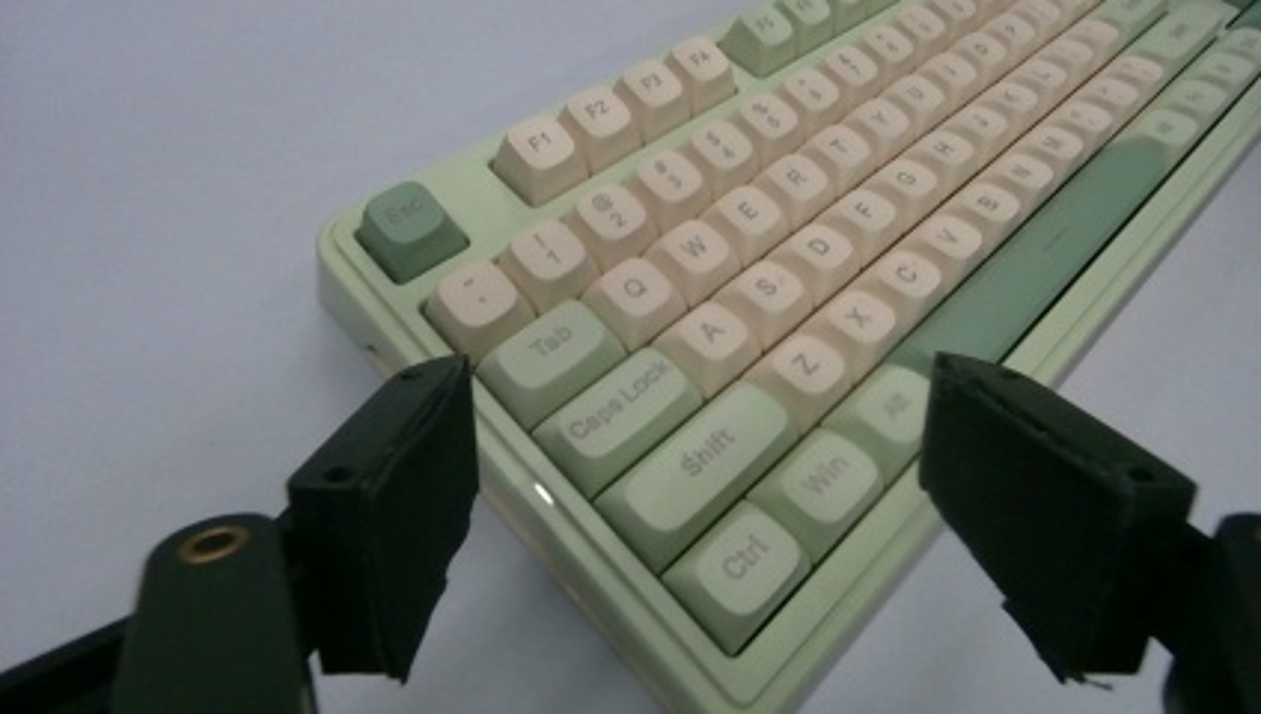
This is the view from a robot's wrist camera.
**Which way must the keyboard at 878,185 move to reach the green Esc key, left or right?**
left

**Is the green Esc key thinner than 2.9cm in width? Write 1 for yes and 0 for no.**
1

